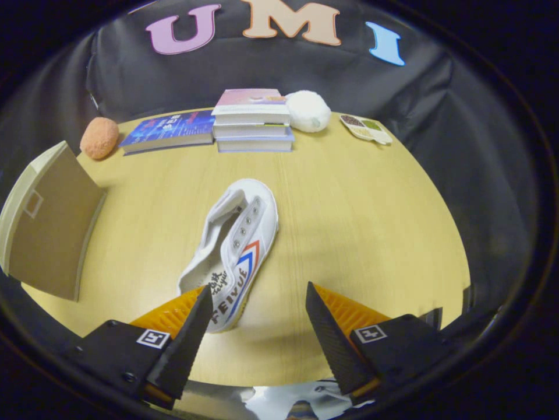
Along the camera's viewing axis, the spot at pixel (x=280, y=160) is 39.4 cm out.
The spot at pixel (x=371, y=196) and the spot at pixel (x=422, y=218) are 14.4 cm apart.
Comparing how far the spot at pixel (x=371, y=196) and the spot at pixel (x=329, y=111) are from the camera, the nearer is the spot at pixel (x=371, y=196).
The Euclidean distance from the spot at pixel (x=329, y=111) to the spot at pixel (x=280, y=154) measures 20.2 cm.
The spot at pixel (x=280, y=154) is at a depth of 40.6 cm.
